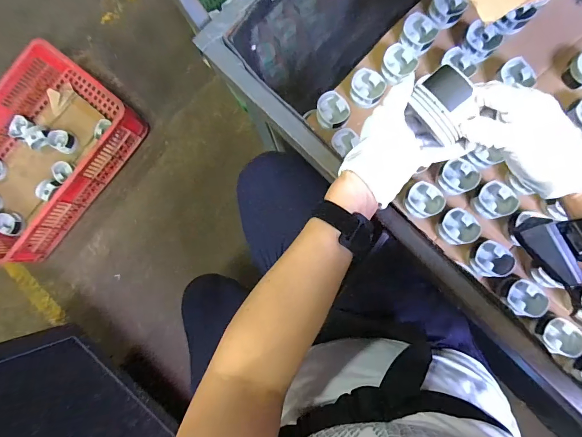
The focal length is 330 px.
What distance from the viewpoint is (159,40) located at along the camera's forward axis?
1.145m

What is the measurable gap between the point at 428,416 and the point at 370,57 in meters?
0.745

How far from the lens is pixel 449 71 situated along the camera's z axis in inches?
13.30

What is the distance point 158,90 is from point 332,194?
41.84 inches

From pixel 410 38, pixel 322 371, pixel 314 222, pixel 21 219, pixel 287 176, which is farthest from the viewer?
pixel 21 219

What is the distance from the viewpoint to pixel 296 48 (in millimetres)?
1072

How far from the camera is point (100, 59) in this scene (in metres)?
1.125

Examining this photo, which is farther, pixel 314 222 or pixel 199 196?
pixel 199 196

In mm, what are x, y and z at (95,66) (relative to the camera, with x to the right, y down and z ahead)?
(-695, -537, 1150)

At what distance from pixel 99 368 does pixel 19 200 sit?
76.0 cm

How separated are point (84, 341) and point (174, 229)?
39.5cm

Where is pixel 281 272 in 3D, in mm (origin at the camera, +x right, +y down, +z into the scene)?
(-10, 51, 311)

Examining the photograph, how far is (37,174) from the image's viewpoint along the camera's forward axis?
3.750 ft

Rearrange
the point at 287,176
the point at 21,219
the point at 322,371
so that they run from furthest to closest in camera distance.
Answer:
the point at 21,219 > the point at 287,176 > the point at 322,371

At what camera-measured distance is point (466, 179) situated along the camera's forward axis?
0.741 m

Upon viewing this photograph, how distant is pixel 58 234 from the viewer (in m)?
1.074

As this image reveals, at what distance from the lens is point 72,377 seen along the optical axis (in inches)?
27.81

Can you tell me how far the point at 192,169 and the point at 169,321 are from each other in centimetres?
49.0

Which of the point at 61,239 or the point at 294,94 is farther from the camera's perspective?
the point at 61,239

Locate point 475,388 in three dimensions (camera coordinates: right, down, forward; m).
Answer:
(0.196, 0.181, 0.360)

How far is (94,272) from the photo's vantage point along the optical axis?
3.518 feet

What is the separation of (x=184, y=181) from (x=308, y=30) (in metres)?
0.631

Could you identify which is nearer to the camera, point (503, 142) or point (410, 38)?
point (503, 142)
